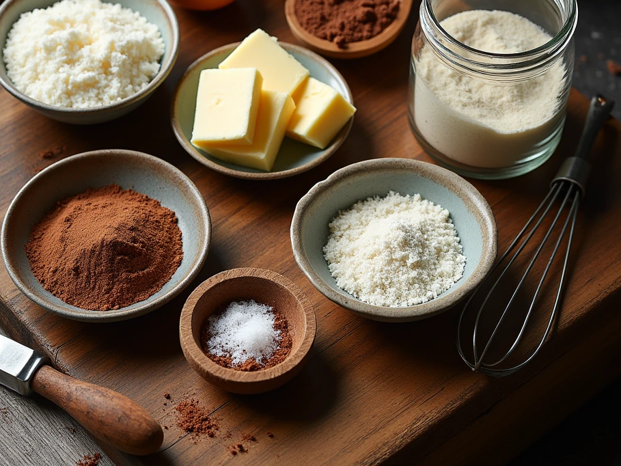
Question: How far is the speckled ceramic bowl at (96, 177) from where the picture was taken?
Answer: Roughly 669 millimetres.

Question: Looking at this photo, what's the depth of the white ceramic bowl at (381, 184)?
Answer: Roughly 655 millimetres.

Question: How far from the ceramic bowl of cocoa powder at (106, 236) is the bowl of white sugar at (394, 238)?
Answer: Roughly 149 millimetres.

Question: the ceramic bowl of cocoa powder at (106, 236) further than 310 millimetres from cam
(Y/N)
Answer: Y.

